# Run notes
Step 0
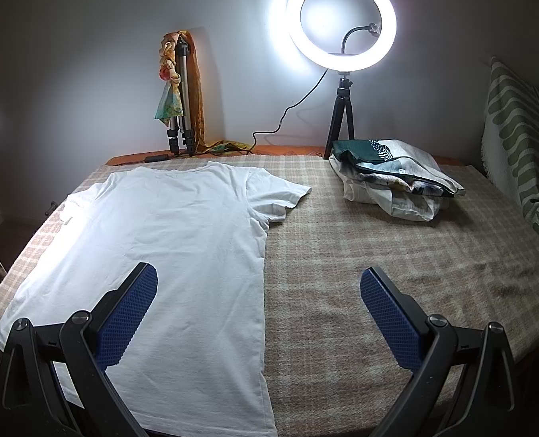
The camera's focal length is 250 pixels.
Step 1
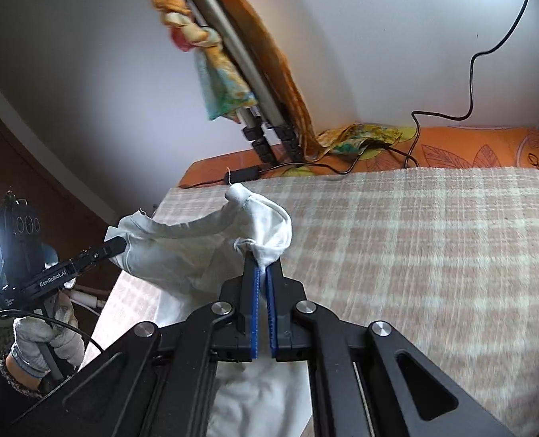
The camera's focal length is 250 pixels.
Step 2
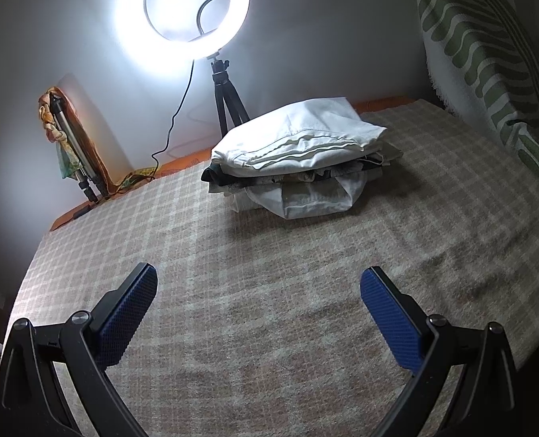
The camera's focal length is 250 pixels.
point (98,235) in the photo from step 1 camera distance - 1279 millimeters.
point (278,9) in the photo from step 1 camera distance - 226 millimeters.
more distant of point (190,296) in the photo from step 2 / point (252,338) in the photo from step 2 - Point (190,296) in the photo from step 2.
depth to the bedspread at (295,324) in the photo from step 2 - 202 millimeters.
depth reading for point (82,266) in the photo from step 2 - 387 millimeters.
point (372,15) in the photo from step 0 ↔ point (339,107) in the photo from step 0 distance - 300 millimeters.
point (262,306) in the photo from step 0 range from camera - 307 millimeters.
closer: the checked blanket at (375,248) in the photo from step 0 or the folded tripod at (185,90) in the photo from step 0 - The checked blanket.
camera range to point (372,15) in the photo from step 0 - 444 millimeters.
